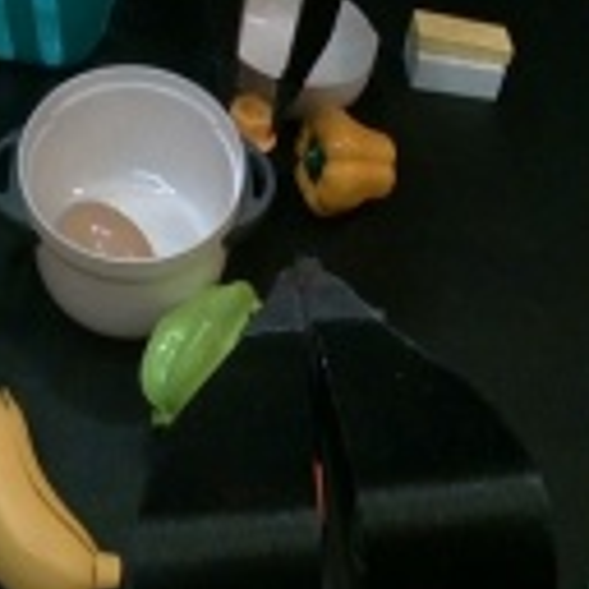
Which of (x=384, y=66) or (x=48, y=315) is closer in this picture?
(x=48, y=315)

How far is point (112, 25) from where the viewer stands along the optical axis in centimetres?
49.2

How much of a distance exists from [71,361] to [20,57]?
18.0cm

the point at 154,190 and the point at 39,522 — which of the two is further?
the point at 154,190

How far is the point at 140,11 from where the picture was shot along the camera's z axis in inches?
19.86

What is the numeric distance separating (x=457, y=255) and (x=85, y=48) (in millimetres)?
256

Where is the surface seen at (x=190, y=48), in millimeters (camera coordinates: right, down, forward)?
(-72, -129, 492)

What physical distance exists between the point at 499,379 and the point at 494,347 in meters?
0.016

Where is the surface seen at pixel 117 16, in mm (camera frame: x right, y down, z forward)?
(-126, -148, 498)

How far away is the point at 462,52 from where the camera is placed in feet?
1.656

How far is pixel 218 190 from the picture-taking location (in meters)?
0.389

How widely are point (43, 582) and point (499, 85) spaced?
1.283 ft

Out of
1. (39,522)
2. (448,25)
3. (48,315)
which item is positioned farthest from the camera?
(448,25)

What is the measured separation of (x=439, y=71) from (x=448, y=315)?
0.526ft

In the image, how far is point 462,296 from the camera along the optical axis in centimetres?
41.7

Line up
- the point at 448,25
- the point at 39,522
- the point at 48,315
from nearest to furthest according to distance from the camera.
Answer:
1. the point at 39,522
2. the point at 48,315
3. the point at 448,25

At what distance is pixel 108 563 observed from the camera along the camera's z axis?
289 mm

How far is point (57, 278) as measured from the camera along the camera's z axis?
0.346 metres

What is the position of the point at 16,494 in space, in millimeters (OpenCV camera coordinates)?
(-107, 57, 282)

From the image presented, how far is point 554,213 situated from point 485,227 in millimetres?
53

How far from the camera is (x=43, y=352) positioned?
0.352 m

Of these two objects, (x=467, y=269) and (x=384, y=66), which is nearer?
(x=467, y=269)

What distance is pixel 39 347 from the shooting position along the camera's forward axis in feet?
1.156
